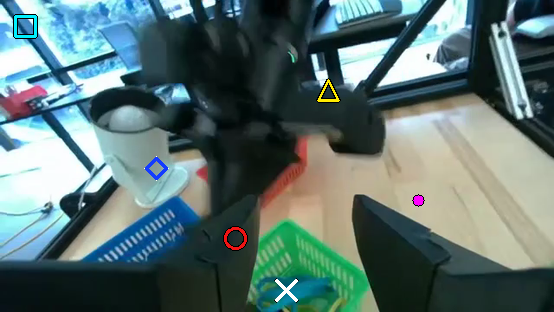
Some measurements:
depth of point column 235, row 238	70 millimetres
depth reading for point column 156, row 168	481 millimetres
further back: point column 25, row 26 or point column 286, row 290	Point column 25, row 26
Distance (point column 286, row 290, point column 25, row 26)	4145 millimetres
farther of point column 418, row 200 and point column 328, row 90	Point column 418, row 200
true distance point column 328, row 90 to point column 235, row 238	106 millimetres
